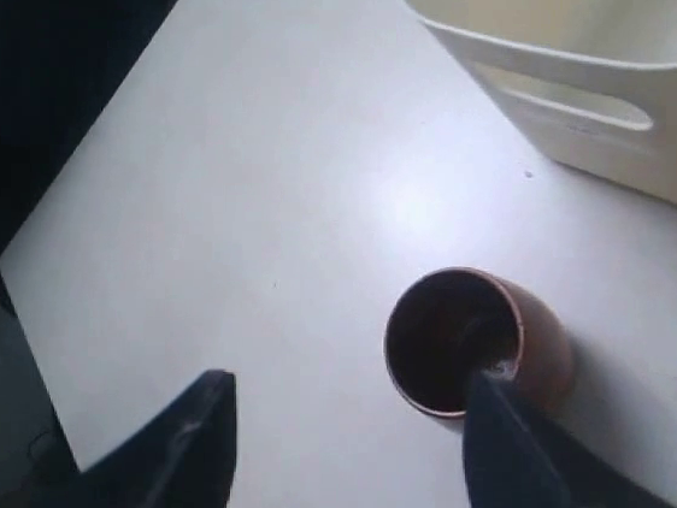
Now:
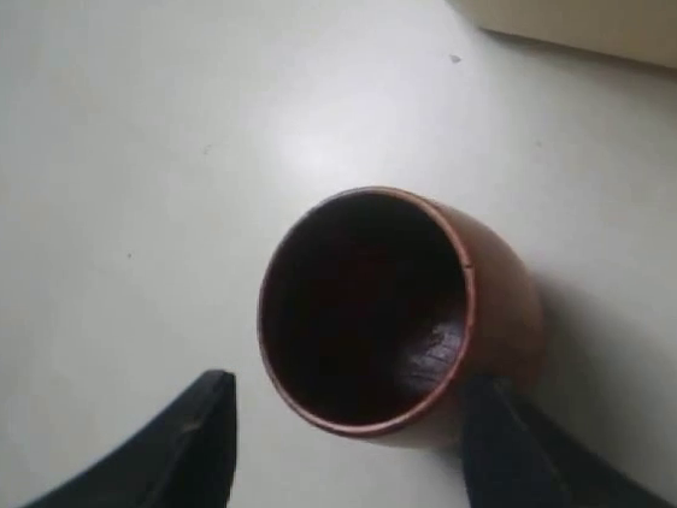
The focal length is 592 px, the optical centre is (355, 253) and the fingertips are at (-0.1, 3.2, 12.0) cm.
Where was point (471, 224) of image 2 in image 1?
[527, 298]
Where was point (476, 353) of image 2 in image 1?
[522, 377]
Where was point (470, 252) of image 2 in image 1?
[523, 315]
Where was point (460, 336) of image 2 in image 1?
[512, 368]
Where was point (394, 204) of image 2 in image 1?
[476, 280]
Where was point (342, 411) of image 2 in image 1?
[431, 402]
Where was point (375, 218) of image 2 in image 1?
[463, 287]
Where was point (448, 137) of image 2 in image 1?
[519, 232]
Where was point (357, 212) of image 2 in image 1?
[453, 282]
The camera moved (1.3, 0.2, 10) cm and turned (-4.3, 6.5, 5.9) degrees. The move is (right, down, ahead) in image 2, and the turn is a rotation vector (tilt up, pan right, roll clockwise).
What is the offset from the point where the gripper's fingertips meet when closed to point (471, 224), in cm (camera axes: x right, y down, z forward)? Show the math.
Same point in image 1: (527, 298)
Lens distortion: small
Corrected for the turn = (527, 298) rotated by (4.3, -6.5, -5.9) degrees = (457, 239)
Shift in y = 239 - 224 = 15 px
Pixels from centre = 239 - 253 = -14 px
Depth = (focal length * move down - pixels from centre * move ahead) / shift = (592 * 0.2 - (-14) * 10) / 15 = (118.4 - (-140)) / 15 = 258.4 / 15 = 17.2 cm
Right of the camera = (x - centre x) * depth / focal length = (471 - 355) * 17.2 / 592 = 3.4 cm
Down from the camera = (y - centre y) * depth / focal length = (224 - 253) * 17.2 / 592 = -0.8 cm
From the fingertips = (right, down, depth) - fingertips = (3.4, -0.8, 17.2) - (-0.1, 3.2, 12.0) = (3.5, -4.0, 5.2) cm
Between the fingers? no
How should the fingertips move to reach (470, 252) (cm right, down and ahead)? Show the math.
Same point in image 1: (523, 315)
Lens distortion: small, but there's too little parallax to triangulate reliably
Depth by eye ~ 14.7 cm
Right of the camera = (x - centre x) * depth / focal length = (470 - 355) * 14.7 / 592 = 2.9 cm
Down from the camera = (y - centre y) * depth / focal length = (252 - 253) * 14.7 / 592 = 0.0 cm
From the fingertips = (right, down, depth) - fingertips = (2.9, 0.0, 14.7) - (-0.1, 3.2, 12.0) = (3.0, -3.2, 2.7) cm
Between the fingers? no
